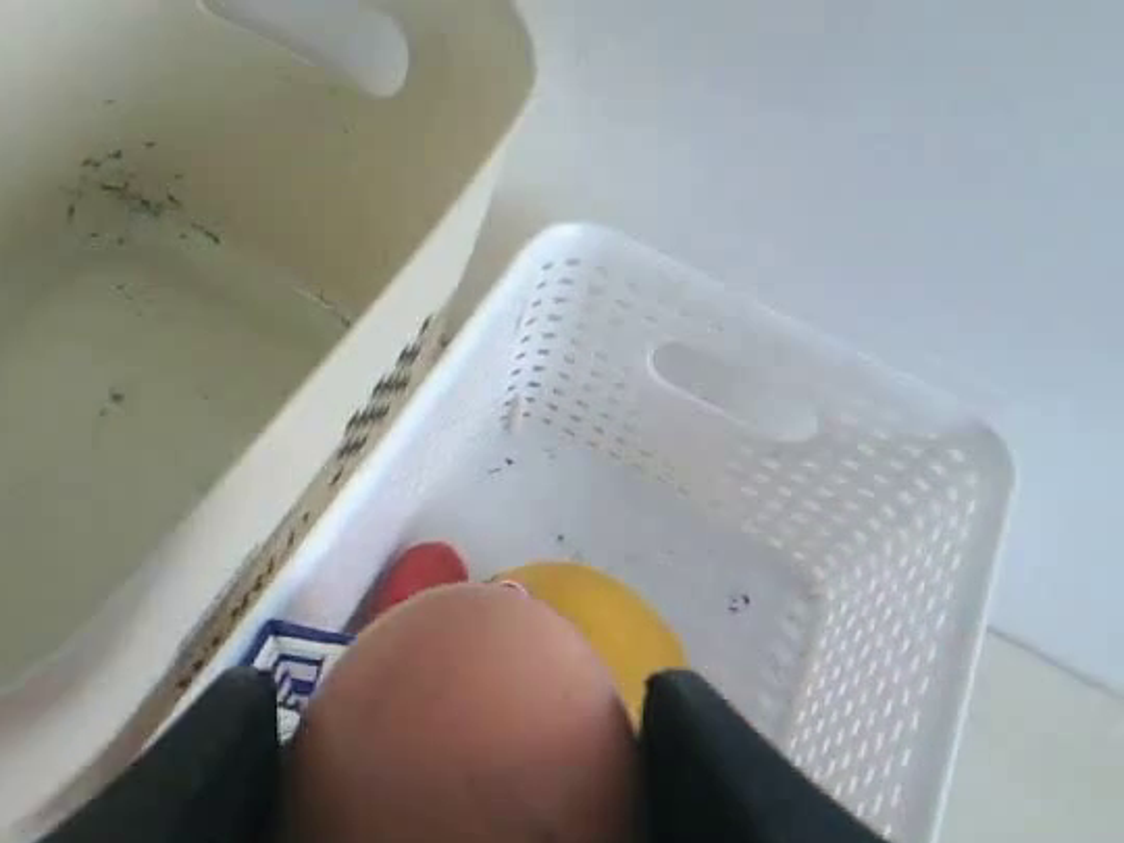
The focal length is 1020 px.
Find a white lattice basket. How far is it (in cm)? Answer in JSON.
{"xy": [844, 523], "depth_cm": 32.1}
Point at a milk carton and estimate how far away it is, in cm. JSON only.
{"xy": [294, 658], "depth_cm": 20.4}
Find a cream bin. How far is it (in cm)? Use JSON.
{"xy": [3, 479], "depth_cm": 31.8}
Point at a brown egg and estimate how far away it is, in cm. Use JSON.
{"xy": [458, 760], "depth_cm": 9.4}
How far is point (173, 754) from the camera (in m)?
0.09
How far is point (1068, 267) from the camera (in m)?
0.25
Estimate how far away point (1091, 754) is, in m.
0.33
